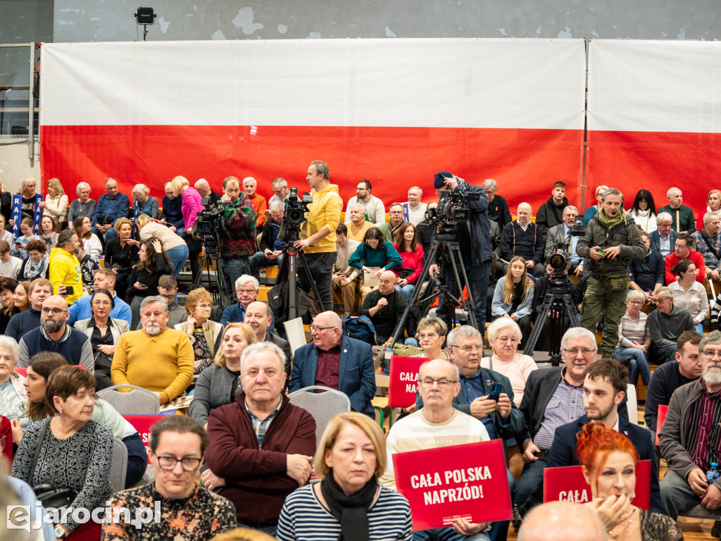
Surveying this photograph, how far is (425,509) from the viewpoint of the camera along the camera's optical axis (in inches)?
104

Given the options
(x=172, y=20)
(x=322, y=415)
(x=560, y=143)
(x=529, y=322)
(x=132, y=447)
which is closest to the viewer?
(x=132, y=447)

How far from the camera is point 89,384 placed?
2855 mm

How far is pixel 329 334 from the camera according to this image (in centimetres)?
422

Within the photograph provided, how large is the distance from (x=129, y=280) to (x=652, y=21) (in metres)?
6.72

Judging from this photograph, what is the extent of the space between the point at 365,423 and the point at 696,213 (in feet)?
22.3

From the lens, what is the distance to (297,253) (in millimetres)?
6000

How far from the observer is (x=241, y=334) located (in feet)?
12.4

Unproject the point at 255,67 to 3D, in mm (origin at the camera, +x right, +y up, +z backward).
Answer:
(-1219, 2345, -8633)

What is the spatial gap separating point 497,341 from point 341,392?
0.95 m

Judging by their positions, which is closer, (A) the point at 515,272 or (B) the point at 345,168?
(A) the point at 515,272

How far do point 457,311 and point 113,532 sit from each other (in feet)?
11.6

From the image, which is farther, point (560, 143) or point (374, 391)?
point (560, 143)

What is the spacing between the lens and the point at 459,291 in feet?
18.5

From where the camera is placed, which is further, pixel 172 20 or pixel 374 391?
pixel 172 20

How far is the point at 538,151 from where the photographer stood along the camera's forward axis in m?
8.15

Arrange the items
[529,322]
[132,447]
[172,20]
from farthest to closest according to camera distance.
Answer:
1. [172,20]
2. [529,322]
3. [132,447]

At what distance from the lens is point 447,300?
5656 mm

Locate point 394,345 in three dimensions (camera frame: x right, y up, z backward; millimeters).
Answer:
(236, -519, -5160)

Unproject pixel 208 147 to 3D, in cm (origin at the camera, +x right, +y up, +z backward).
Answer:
(-178, 144, -876)

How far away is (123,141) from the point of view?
29.2 ft

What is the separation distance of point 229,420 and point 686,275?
4806mm

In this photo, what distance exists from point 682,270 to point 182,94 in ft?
18.9
